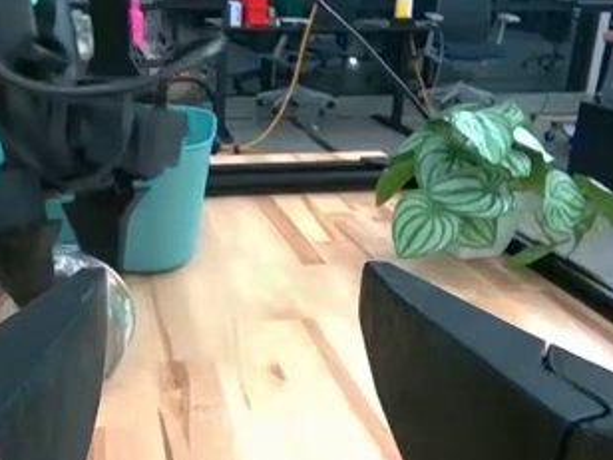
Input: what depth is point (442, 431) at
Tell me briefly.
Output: Depth: 8.8 centimeters.
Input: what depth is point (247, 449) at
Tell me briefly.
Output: Depth: 37.4 centimeters.
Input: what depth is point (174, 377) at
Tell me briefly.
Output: Depth: 42.8 centimeters.
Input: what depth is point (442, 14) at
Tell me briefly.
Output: Depth: 460.9 centimeters.
